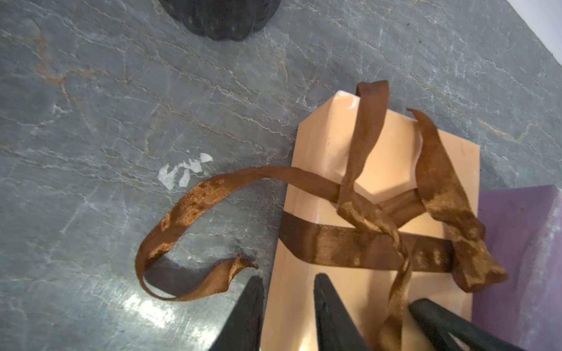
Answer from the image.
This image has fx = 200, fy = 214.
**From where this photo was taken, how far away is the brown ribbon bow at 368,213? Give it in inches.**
4.2 in.

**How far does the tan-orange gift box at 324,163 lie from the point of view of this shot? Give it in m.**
0.115 m.

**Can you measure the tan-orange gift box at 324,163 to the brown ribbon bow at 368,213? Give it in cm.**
3.4 cm.

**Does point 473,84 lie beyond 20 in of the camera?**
Nope.

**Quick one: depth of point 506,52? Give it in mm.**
271 mm.

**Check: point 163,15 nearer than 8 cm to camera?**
Nope.

